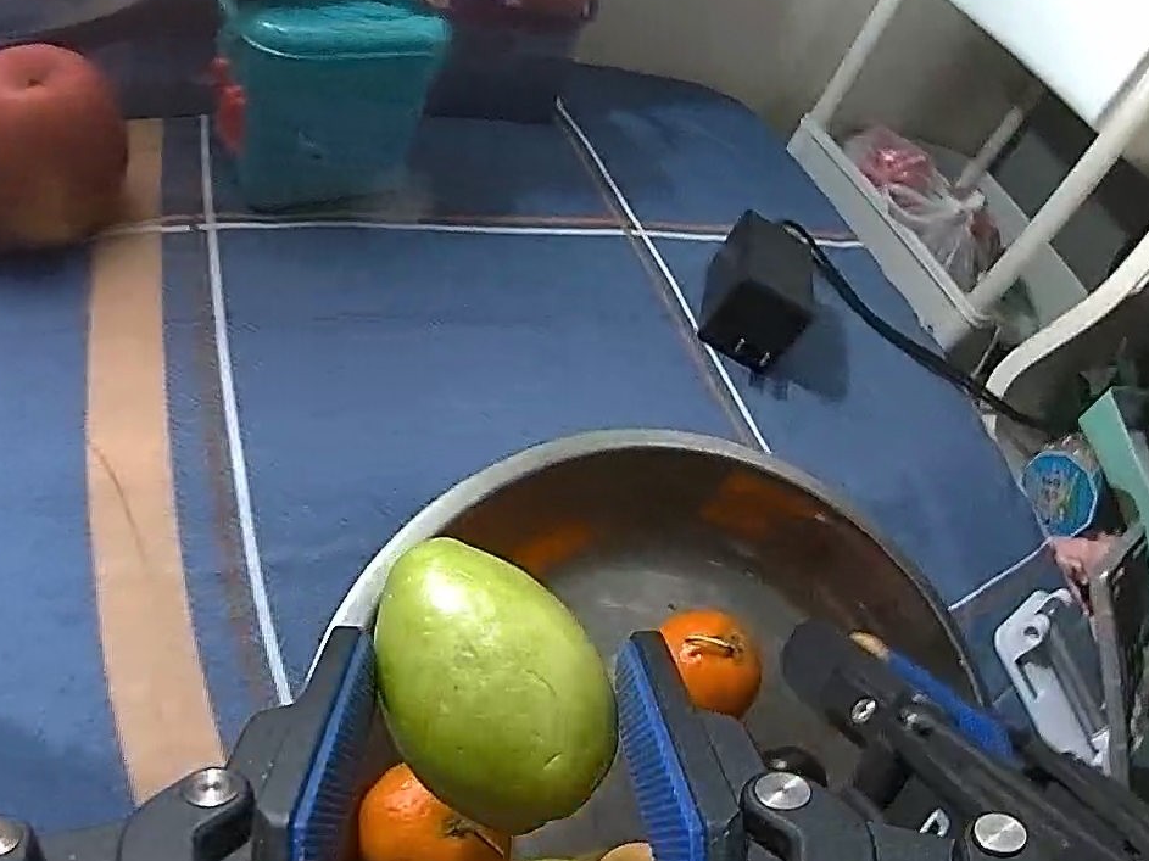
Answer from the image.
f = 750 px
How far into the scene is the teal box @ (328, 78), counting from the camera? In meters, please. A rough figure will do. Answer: 0.24
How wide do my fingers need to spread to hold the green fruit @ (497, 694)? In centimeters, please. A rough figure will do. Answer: 4
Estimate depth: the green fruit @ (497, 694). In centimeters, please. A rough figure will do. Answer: 11
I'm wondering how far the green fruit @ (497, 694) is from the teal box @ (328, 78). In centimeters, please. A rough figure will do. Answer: 22
